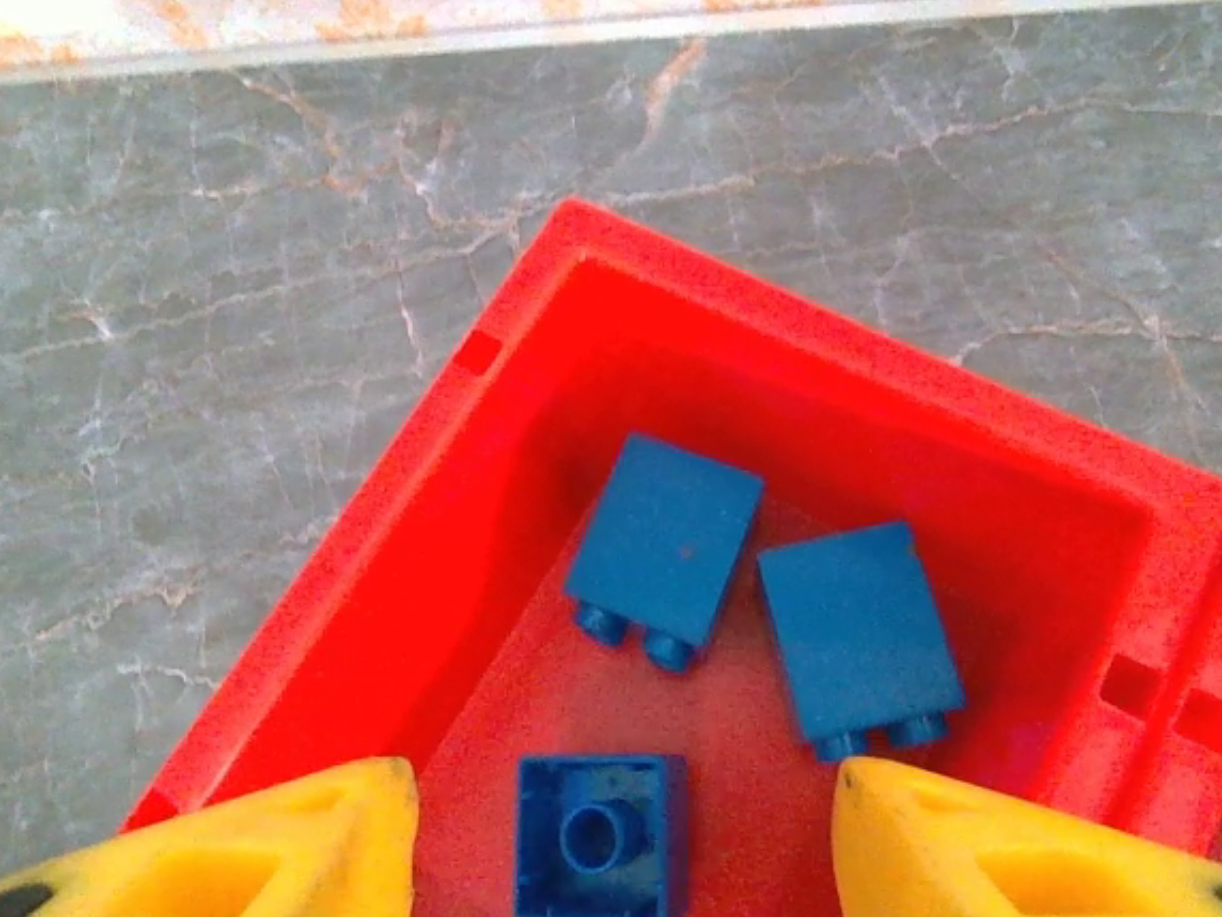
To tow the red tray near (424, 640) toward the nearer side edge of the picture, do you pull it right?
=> No
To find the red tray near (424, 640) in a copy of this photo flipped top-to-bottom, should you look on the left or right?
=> Left
